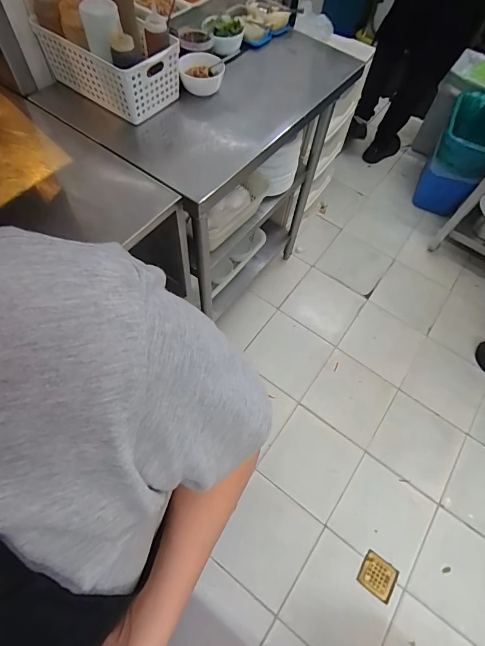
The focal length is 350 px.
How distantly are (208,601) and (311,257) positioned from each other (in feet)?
4.510

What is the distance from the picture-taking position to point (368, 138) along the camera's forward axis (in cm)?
191.4

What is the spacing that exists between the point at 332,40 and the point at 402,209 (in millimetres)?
939

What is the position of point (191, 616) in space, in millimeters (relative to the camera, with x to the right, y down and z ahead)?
(-151, 875, 1049)

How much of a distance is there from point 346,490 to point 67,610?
4.058ft

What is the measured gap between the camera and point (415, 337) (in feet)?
5.008

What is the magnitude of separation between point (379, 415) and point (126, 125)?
1264 mm

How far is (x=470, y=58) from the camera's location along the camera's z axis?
5.614 feet

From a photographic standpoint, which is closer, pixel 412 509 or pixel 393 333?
pixel 412 509

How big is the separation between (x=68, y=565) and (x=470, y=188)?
2006 mm

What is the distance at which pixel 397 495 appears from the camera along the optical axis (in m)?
1.240

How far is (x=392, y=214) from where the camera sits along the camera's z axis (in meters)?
1.837

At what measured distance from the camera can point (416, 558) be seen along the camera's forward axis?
1149 mm

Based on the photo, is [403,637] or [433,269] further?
[433,269]

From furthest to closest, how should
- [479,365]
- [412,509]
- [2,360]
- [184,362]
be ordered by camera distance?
1. [479,365]
2. [412,509]
3. [184,362]
4. [2,360]

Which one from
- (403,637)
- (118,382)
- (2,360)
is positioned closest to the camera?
(2,360)

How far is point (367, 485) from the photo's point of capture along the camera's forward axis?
49.48 inches

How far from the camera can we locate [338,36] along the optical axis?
3.822ft

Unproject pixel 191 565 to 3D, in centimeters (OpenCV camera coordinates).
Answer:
(-4.4, 21.0, 30.5)

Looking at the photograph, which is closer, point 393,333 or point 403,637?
point 403,637

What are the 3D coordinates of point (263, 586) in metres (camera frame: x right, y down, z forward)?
(0.064, 0.821, 1.099)

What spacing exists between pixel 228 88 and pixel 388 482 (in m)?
1.347

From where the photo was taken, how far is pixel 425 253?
1.730 m
